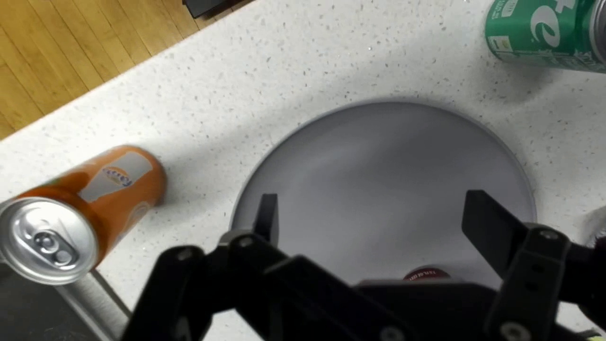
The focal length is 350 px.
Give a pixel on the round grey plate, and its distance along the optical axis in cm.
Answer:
[378,156], 28.4 cm

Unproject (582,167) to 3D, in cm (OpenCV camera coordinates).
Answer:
(23.6, 0.1, 29.6)

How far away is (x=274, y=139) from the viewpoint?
0.924 feet

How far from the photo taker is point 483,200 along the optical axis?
0.475 ft

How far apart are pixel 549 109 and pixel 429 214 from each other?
0.128 m

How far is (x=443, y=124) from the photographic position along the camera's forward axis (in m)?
0.273

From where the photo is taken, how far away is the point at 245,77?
266 millimetres

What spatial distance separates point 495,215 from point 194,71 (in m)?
0.224

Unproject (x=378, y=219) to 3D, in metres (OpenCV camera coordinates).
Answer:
(0.063, 0.046, 0.302)

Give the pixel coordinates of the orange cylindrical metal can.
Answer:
(102, 198)

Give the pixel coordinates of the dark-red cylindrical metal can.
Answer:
(426, 273)

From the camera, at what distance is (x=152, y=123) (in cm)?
27.5

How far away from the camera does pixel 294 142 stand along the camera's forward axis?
27.2 cm

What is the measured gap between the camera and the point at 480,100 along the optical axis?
276 mm

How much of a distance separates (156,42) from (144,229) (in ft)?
3.049

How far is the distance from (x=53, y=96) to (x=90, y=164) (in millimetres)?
1119

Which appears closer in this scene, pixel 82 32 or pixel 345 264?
pixel 345 264

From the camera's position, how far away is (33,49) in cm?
105.8

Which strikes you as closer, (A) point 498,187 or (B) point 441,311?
(B) point 441,311

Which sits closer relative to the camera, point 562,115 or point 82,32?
point 562,115
